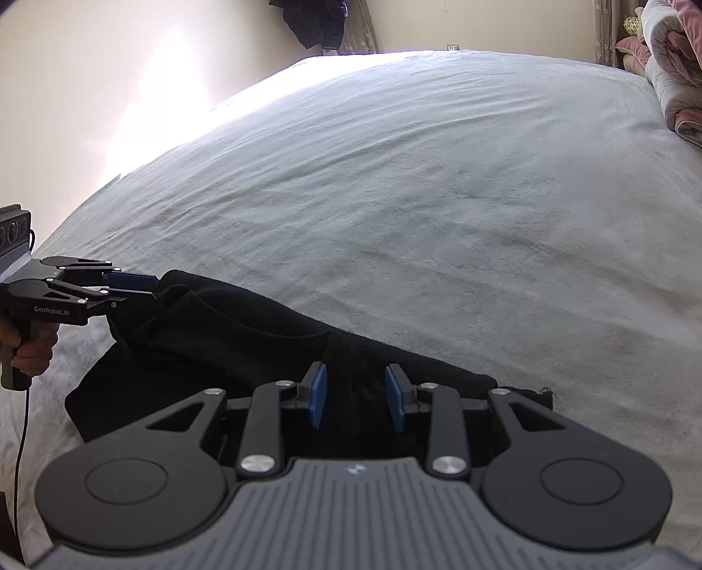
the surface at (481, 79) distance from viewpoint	60.5cm.
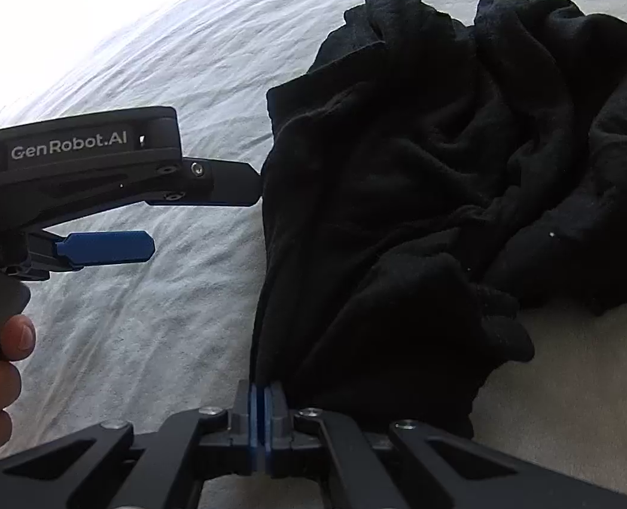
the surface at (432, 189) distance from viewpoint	16.4cm.
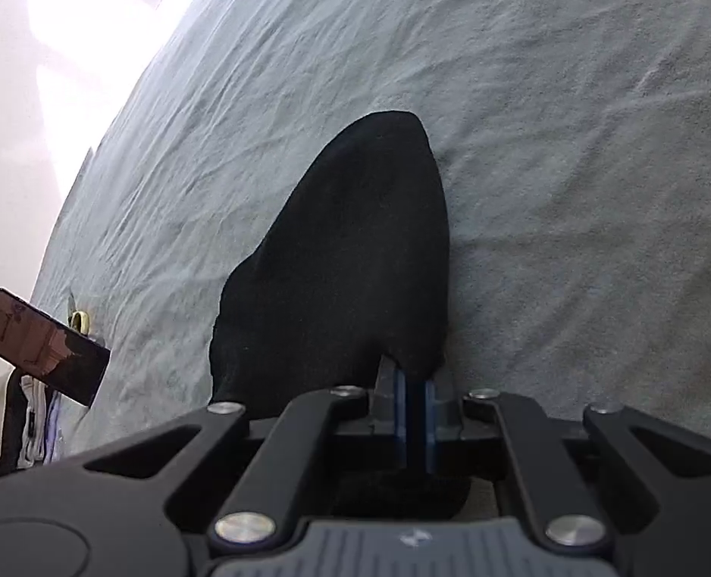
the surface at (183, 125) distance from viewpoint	64.9cm.
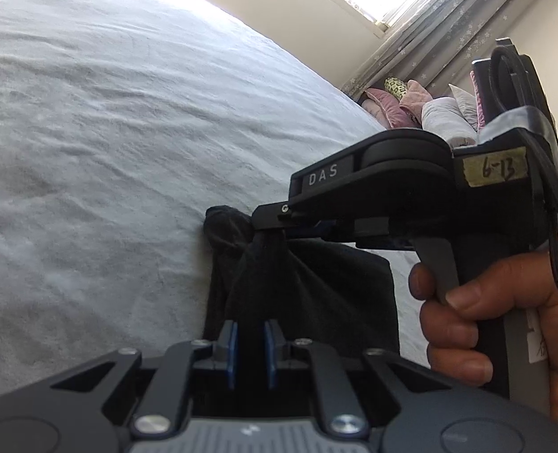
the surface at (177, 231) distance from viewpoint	21.9cm.
